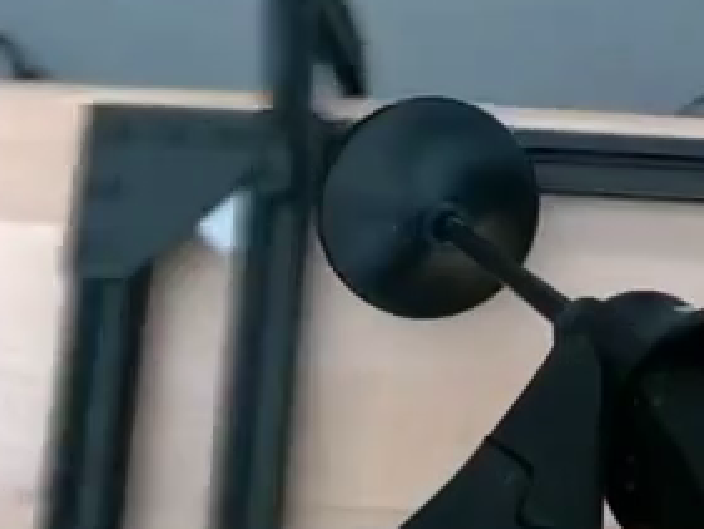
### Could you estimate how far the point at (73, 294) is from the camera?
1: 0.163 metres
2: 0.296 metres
2: 0.296 metres

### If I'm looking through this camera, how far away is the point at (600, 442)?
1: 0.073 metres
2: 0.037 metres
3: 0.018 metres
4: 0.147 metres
1: 0.073 metres

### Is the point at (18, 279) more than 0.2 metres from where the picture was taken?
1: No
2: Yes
2: Yes

